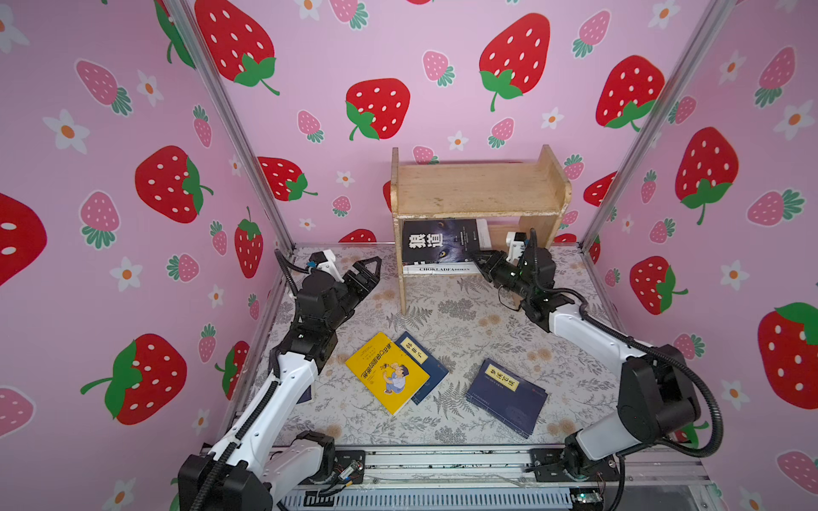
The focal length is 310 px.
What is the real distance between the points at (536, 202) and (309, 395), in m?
0.773
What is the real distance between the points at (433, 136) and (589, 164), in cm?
52.3
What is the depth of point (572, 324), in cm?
58.2
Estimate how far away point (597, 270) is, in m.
1.212
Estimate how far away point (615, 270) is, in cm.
110.1
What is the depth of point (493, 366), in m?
0.894
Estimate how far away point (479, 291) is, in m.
1.095
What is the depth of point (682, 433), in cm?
81.4
